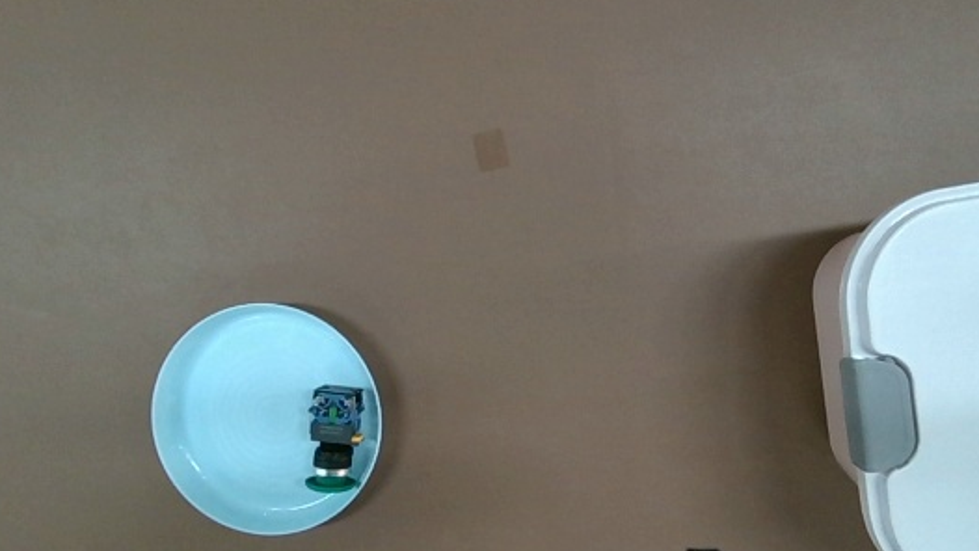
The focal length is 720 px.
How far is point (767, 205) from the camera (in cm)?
54.7
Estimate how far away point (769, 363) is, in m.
0.56
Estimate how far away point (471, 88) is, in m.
0.55
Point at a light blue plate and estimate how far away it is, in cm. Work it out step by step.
Pixel: (237, 382)
Edge pixels: (151, 418), (380, 418)
Size in pixels = 380 − 151 = 229 px
Physical size ≈ 18.4 cm
Distance = focal length × physical size / size in pixels = 720 × 18.4 / 229 = 57.9 cm
